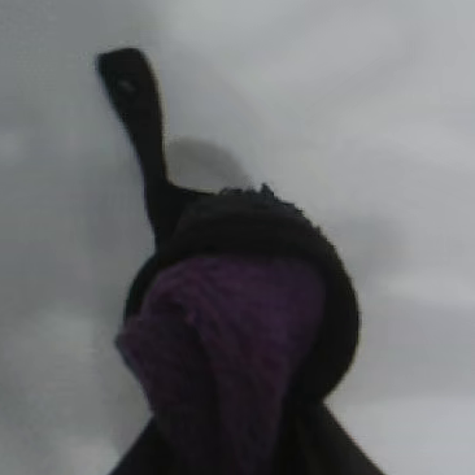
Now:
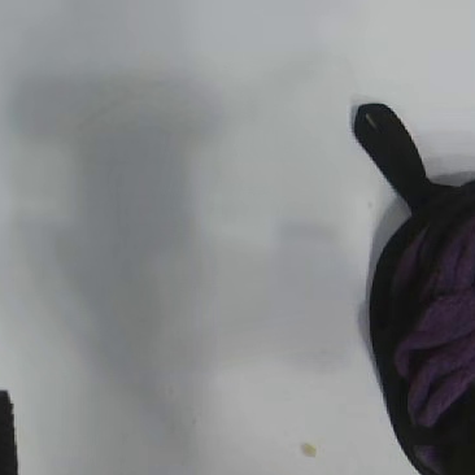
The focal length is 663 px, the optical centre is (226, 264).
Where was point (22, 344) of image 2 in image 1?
out of view
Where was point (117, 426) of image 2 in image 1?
out of view
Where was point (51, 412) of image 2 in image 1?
out of view
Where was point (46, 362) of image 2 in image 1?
out of view
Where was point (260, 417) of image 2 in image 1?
out of view
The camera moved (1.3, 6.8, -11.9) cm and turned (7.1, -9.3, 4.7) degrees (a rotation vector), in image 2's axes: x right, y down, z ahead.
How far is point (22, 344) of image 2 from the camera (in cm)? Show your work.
Same point in image 1: out of view, so can't triangulate
Depth by eye ≈ 33.3 cm
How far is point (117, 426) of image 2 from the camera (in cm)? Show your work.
Same point in image 1: out of view, so can't triangulate
Depth by eye ≈ 31.4 cm
